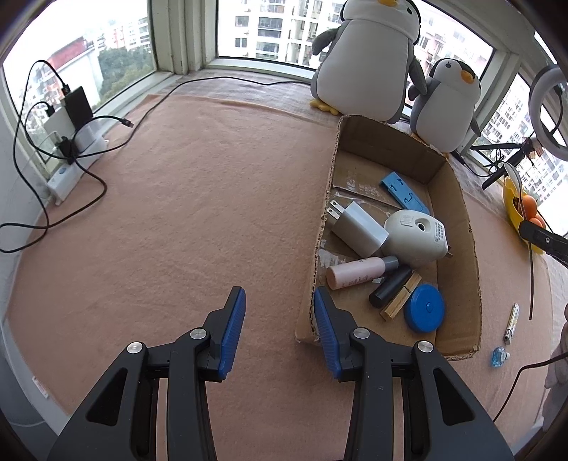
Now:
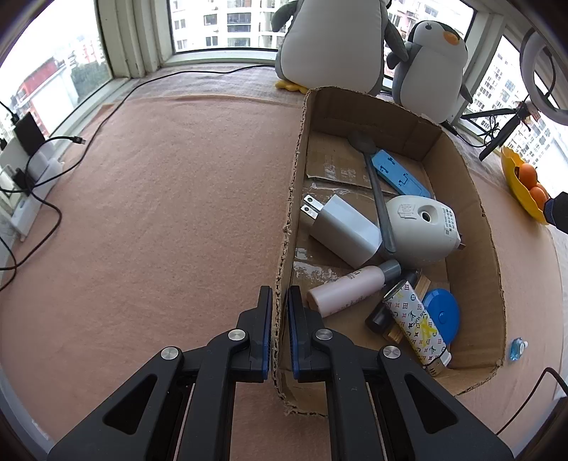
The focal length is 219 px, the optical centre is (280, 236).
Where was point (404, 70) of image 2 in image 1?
[422, 102]
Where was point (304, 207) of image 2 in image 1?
[328, 209]
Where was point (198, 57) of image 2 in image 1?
[240, 65]
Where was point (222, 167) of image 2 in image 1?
[265, 169]
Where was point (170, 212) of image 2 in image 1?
[220, 198]
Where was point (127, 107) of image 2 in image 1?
[173, 101]
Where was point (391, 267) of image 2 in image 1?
[391, 261]
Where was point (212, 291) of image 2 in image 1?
[253, 263]
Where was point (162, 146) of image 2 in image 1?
[212, 143]
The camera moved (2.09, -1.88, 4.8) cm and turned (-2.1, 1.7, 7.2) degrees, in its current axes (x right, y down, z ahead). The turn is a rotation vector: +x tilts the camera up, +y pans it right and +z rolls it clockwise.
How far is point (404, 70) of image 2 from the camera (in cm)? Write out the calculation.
Match in image 1: (422, 102)
Lens distortion: too large to triangulate
Depth by eye ≈ 24.1 cm
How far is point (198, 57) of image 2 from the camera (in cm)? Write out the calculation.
Match in image 1: (240, 65)
Lens distortion: too large to triangulate
Depth by eye ≈ 33.6 cm
